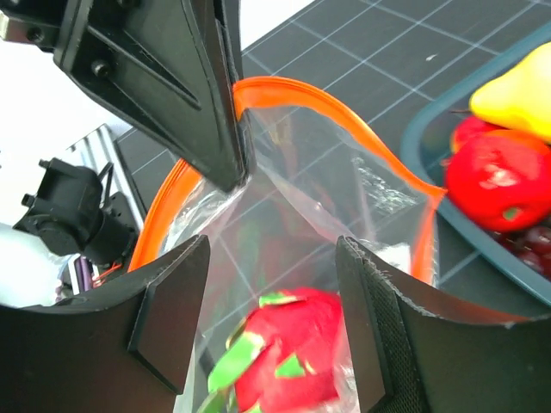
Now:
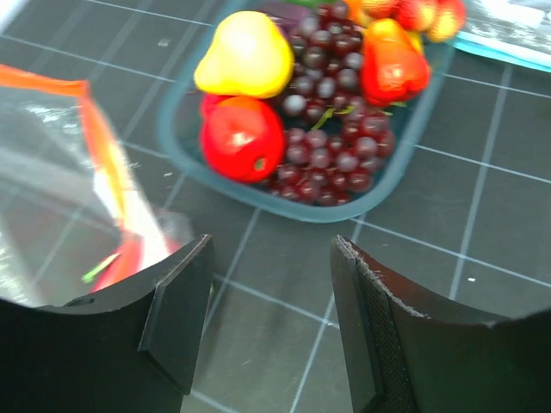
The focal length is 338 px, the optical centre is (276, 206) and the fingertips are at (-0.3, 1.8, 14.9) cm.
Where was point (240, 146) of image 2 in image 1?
[498, 185]
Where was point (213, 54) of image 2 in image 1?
[511, 77]
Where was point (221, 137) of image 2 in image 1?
[480, 167]
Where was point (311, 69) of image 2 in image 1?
out of view
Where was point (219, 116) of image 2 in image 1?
[484, 145]
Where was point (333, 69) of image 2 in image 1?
out of view
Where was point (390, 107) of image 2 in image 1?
out of view
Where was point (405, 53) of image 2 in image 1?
out of view
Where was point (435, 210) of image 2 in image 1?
out of view
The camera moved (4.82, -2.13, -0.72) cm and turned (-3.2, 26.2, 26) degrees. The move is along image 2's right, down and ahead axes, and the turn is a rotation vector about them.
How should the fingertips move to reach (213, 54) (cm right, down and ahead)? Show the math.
Same point in image 1: (511, 77)
Lens distortion: small
Without the rotation = (511, 77) rotated by (3.2, -26.2, -26) degrees = (264, 27)
Disparity in x = 264 - 213 = 51 px
Pixels from centre = 264 - 276 = -12 px
Depth = (focal length × move right - pixels from centre × move ahead) / disparity = (338 × 4.82 - (-12) × (-0.72)) / 51 = (1629.16 - 8.64) / 51 = 1620.52 / 51 = 31.8 cm
Right of the camera = (x - centre x) × depth / focal length = (213 - 276) × 31.8 / 338 = -5.9 cm
Down from the camera = (y - centre y) × depth / focal length = (54 - 206) × 31.8 / 338 = -14.3 cm
Offset = (right, down, depth) - fingertips = (-5.9, -14.3, 31.8) - (-0.3, 1.8, 14.9) = (-5.6, -16.1, 16.9) cm
If I closed now, would that point be between the fingertips? no
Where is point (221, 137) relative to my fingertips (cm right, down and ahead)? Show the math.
Same point in image 1: (480, 167)
Lens distortion: small
Without the rotation = (480, 167) rotated by (3.2, -26.2, -26) degrees = (275, 111)
Disparity in x = 275 - 221 = 54 px
Pixels from centre = 275 - 276 = -1 px
Depth = (focal length × move right - pixels from centre × move ahead) / disparity = (338 × 4.82 - (-1) × (-0.72)) / 54 = (1629.16 - 0.72) / 54 = 1628.44 / 54 = 30.2 cm
Right of the camera = (x - centre x) × depth / focal length = (221 - 276) × 30.2 / 338 = -4.9 cm
Down from the camera = (y - centre y) × depth / focal length = (137 - 206) × 30.2 / 338 = -6.2 cm
Offset = (right, down, depth) - fingertips = (-4.9, -6.2, 30.2) - (-0.3, 1.8, 14.9) = (-4.6, -8.0, 15.3) cm
If I closed now, would that point be between the fingertips? no
